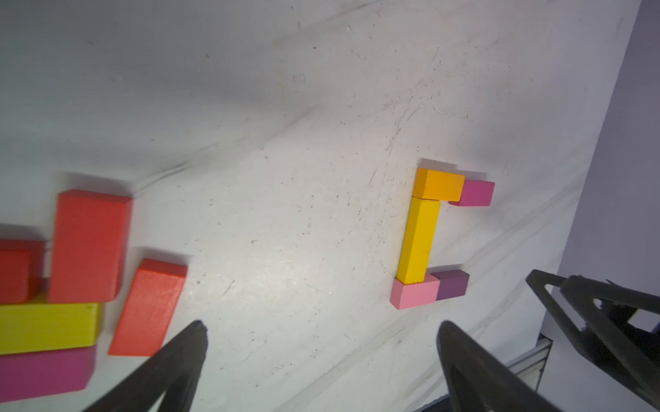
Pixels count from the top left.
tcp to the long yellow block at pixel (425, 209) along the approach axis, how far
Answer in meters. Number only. 0.153
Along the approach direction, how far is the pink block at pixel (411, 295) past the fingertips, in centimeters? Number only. 12.8
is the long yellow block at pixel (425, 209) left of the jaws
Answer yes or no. no
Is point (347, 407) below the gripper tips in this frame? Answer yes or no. yes
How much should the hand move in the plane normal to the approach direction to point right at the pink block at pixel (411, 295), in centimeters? 9.8 right, 11.9 down
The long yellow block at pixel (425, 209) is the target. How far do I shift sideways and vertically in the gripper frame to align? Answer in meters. 0.106 right, 0.028 down
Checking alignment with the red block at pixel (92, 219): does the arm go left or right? left
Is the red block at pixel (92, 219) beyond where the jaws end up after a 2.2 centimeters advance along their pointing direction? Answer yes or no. yes
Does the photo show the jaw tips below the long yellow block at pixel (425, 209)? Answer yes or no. yes
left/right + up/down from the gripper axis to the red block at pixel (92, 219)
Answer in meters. 0.133 left, 0.020 up
